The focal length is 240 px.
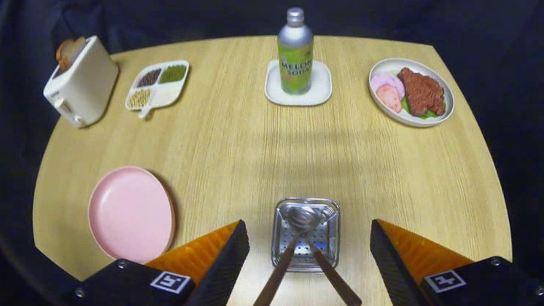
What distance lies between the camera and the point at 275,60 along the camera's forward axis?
1.654 ft

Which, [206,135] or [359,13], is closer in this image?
[206,135]

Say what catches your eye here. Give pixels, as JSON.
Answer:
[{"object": "wire cutlery holder", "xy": [305, 232]}]

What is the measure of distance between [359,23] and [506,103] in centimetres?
65.8

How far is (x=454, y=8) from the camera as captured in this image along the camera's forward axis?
407 mm

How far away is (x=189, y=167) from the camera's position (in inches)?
16.06

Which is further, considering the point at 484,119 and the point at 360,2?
the point at 484,119

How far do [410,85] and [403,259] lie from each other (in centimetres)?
44.4

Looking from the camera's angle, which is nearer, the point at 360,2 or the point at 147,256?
the point at 147,256

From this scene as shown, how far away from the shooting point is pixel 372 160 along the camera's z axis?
0.376m

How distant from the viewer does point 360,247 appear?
311 millimetres

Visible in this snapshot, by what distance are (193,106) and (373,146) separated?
0.367 metres

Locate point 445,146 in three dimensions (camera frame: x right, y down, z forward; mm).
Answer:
(326, -6, 367)

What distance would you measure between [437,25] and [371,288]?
793mm

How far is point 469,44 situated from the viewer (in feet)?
1.640

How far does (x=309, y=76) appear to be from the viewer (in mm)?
420

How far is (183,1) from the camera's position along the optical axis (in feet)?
1.797

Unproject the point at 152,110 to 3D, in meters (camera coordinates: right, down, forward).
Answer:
(-0.272, -0.101, 0.484)
